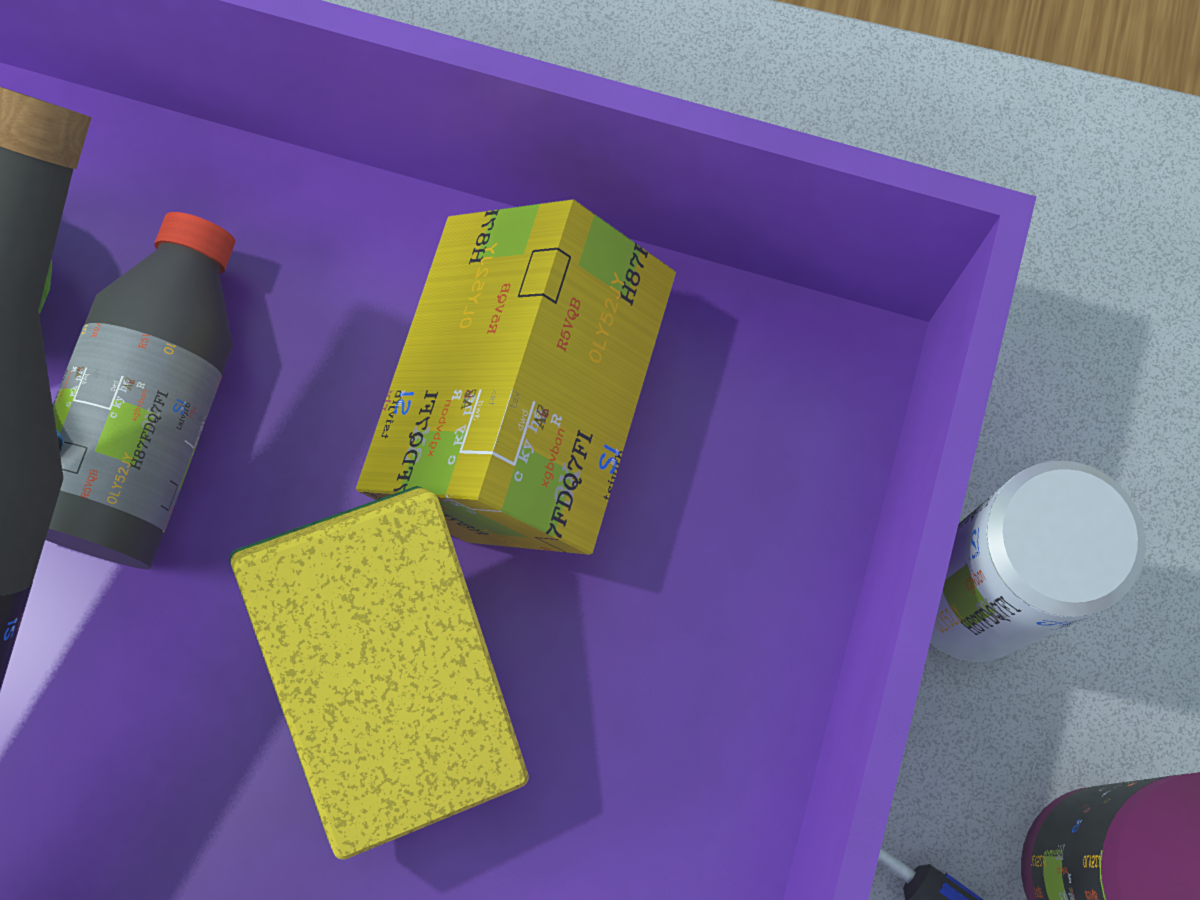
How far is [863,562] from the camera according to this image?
654mm

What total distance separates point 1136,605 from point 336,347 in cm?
35.1

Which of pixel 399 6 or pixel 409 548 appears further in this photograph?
pixel 399 6

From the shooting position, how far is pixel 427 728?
1.852 feet

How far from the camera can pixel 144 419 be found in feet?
1.998

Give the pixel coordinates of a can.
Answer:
[1037, 560]

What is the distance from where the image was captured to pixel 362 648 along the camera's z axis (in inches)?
21.86

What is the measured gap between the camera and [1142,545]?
20.74 inches

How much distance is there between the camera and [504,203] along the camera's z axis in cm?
69.1

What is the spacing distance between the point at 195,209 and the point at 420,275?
103 mm

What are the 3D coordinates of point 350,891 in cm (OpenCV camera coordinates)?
(-9.7, 17.2, 61.8)

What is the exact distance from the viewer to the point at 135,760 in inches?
24.76

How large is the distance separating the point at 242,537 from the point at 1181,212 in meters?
0.430

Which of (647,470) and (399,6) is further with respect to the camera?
(399,6)

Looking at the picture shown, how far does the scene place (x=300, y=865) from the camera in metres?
0.620

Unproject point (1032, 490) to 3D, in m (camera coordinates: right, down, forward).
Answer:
(0.144, 0.014, 0.528)

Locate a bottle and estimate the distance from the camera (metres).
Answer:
(141, 394), 0.609 metres

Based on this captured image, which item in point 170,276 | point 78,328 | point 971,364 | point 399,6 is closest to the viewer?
point 971,364

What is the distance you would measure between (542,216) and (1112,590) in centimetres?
24.6
